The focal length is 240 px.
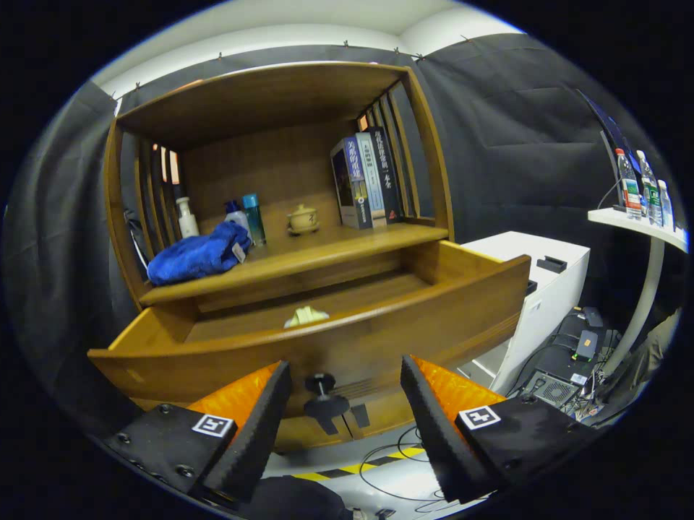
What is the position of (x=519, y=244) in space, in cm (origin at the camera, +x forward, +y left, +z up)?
(68.4, -61.7, 7.2)

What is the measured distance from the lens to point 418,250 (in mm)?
480

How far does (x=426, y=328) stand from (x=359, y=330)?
0.220 feet

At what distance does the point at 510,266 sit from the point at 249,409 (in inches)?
10.63

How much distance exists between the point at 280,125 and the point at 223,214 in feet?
1.161

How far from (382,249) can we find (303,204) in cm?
40.9

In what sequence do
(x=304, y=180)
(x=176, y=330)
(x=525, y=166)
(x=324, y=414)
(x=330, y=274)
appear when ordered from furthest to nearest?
(x=525, y=166)
(x=304, y=180)
(x=330, y=274)
(x=176, y=330)
(x=324, y=414)

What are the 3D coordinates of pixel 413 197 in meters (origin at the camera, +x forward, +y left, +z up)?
(0.477, -0.143, 0.154)

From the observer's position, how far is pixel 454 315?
207 millimetres

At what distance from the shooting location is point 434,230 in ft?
1.358

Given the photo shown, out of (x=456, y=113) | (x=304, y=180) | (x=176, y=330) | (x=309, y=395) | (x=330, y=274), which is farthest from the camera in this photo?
(x=456, y=113)

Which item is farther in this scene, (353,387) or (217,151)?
(217,151)

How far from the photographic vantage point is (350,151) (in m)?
0.491

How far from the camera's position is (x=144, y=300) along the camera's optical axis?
11.23 inches

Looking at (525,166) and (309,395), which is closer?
(309,395)

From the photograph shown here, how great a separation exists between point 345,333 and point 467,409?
12.2 centimetres

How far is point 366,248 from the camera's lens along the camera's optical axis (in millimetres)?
369

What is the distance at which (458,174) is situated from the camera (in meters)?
1.243

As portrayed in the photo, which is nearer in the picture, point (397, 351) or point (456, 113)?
point (397, 351)

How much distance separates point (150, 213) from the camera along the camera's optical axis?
36.7 cm

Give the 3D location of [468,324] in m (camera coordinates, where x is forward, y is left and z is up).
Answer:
(0.219, -0.128, -0.077)

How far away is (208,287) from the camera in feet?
1.029

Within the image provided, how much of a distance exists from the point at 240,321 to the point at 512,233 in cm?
105.7
